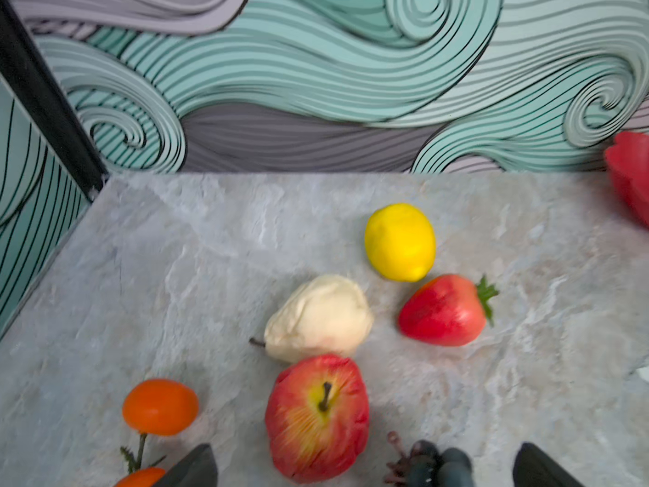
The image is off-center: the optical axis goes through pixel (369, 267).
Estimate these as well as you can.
Operator: Taking the camera as the origin, where is the red apple? Express it as x, y, z in inches along x right, y down, z forward.
Robot: [-1.1, 2.9, 6.8]
Operator: quick one: x, y, z of the lemon from the camera in inches? axes x right, y down, z forward.
Robot: [1.3, -1.1, 11.2]
